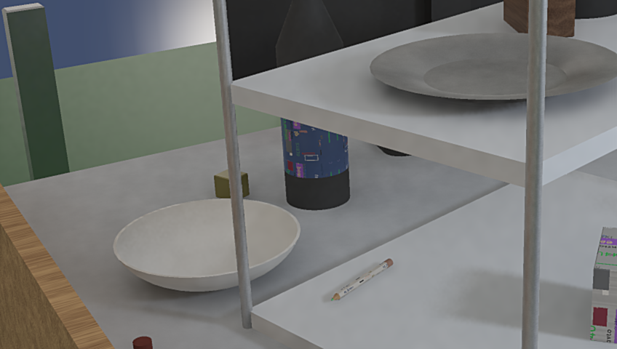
depth reading for the bowl at (204, 243): 108.8 cm
depth to the plate at (492, 67): 82.9 cm
closer to viewer the pencil at (362, 279) vs the surface at (24, 15): The pencil at (362, 279)
closest to lens, the surface at (195, 68) or the surface at (490, 337): The surface at (490, 337)
range to the surface at (265, 164): 131.9 cm
the surface at (330, 140) depth from viewpoint: 114.3 cm
